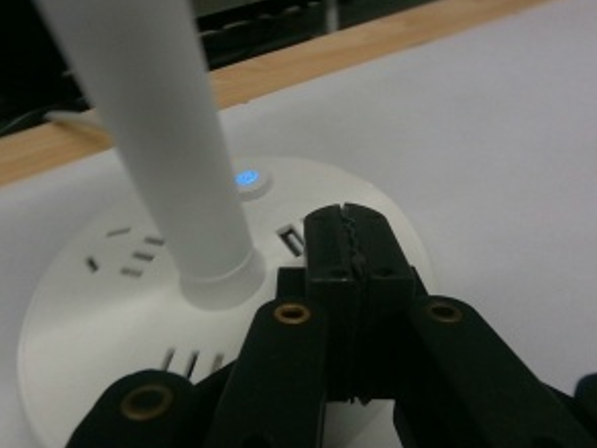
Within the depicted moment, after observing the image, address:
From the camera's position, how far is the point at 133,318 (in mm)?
118

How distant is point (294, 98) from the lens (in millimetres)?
251

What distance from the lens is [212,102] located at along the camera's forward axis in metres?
0.088

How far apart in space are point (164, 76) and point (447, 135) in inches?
6.45

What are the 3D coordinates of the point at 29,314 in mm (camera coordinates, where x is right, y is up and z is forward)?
(-76, -26, 124)

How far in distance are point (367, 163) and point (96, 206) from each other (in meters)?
0.126

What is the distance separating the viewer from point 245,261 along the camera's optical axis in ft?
0.378

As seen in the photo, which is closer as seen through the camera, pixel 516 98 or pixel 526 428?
pixel 526 428

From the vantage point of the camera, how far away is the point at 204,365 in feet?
0.344

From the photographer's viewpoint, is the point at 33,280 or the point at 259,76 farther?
the point at 259,76

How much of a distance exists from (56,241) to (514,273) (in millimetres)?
182

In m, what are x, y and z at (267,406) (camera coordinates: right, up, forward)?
(-0.004, -0.022, 0.054)

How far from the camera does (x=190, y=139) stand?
86 millimetres

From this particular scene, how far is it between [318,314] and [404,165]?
0.139 metres

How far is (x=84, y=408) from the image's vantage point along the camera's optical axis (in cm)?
10.2

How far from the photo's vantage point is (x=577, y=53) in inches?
9.82

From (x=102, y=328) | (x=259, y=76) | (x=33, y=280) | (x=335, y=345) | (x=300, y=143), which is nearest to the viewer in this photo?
(x=335, y=345)

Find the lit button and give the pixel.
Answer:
(245, 176)
